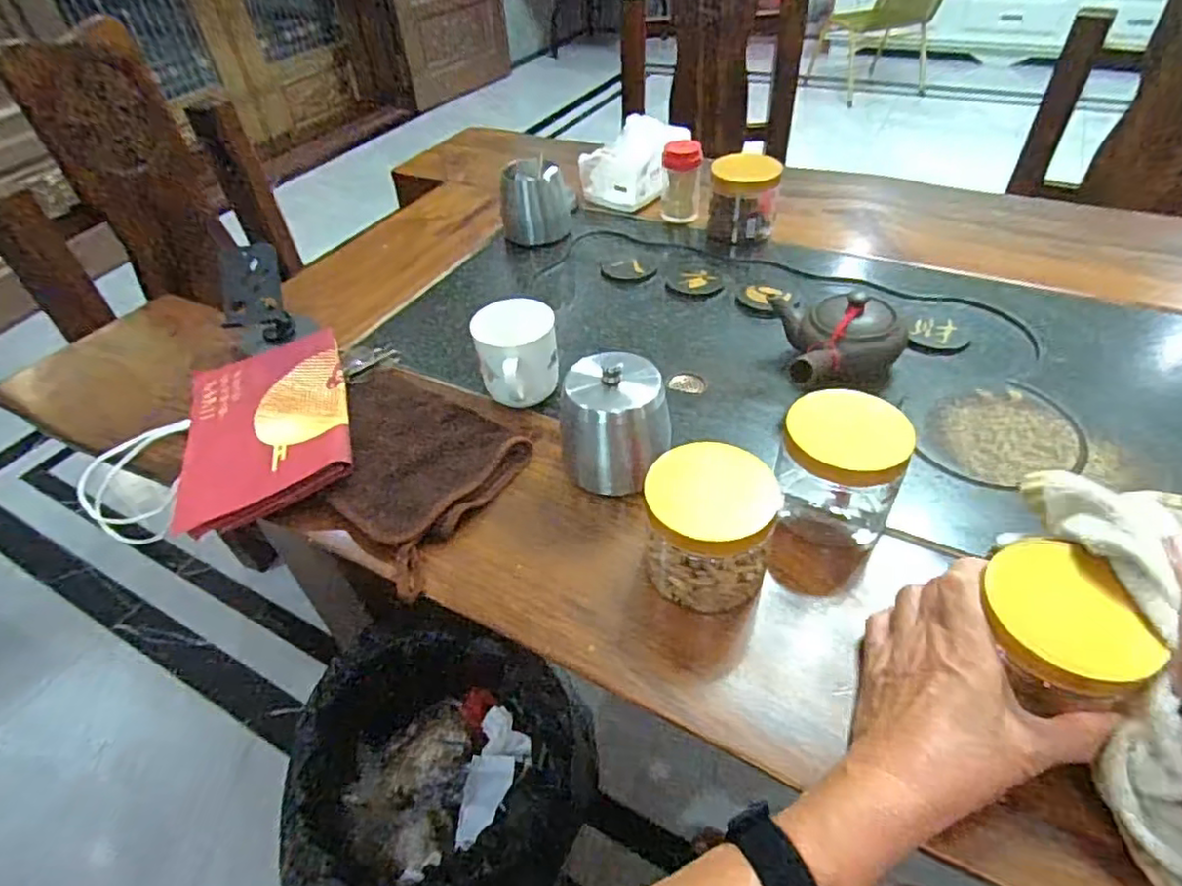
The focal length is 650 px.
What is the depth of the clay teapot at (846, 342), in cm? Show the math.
Opposite edges: (786, 337), (907, 337)
True span ≈ 11.2 cm
Span in the image = 907 − 786 = 121 px
Distance from the camera = focal length × true span ÷ span in the image = 650 × 11.2 ÷ 121 = 60.2 cm
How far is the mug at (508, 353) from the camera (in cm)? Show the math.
Opposite edges: (513, 298), (513, 408)
True span ≈ 9.9 cm
Span in the image = 408 − 298 = 110 px
Distance from the camera = focal length × true span ÷ span in the image = 650 × 9.9 ÷ 110 = 58.5 cm
